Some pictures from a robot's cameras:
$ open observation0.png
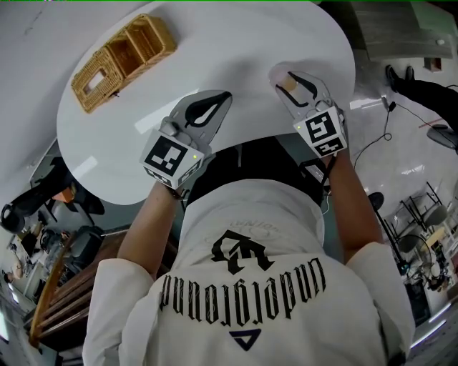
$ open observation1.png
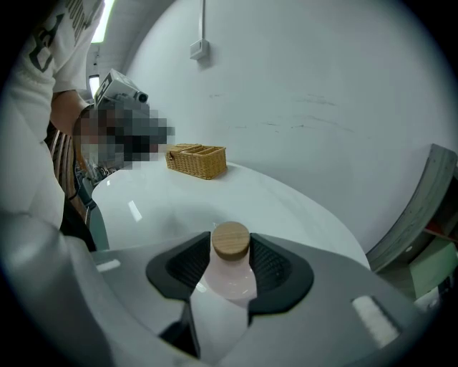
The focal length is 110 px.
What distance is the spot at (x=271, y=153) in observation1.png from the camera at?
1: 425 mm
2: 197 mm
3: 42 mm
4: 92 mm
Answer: 1
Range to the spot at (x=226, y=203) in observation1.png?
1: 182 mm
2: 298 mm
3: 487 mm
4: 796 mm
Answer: 2
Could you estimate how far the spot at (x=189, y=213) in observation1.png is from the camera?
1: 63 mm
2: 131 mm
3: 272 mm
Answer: 3
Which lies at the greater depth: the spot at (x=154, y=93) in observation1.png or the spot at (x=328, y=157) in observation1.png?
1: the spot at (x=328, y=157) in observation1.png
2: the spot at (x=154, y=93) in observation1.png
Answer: 2
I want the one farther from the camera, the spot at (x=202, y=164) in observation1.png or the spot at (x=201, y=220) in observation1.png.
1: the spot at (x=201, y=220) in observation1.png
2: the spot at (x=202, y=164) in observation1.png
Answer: 2
